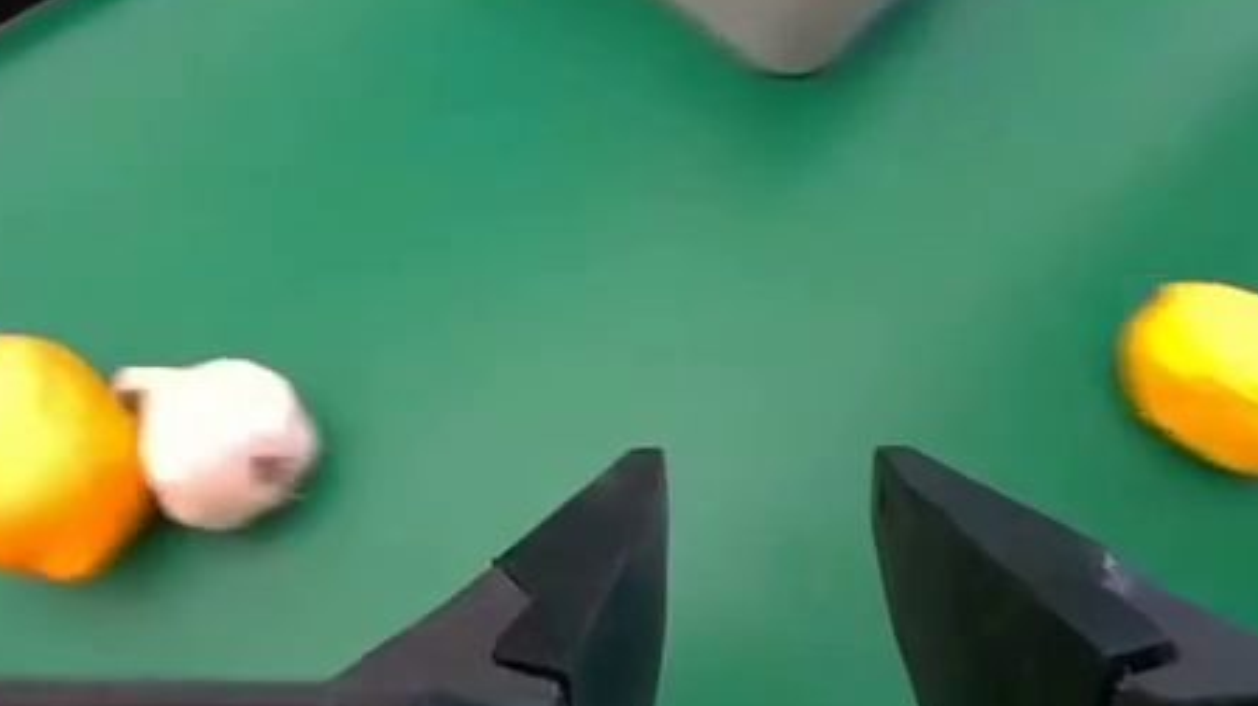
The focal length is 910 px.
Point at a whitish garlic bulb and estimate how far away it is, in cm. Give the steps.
Pixel: (231, 441)
Opposite edges: (200, 364), (254, 517)
Size in the image = sqrt((254 - 200)^2 + (517 - 364)^2) = 162 px
Real size ≈ 4.6 cm
Distance = focal length * real size / size in the image = 910 * 4.6 / 162 = 25.8 cm
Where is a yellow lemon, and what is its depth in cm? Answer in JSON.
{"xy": [12, 441], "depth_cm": 23.0}
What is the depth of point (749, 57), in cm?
33.8
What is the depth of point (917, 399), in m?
0.30
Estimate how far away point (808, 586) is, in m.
0.28
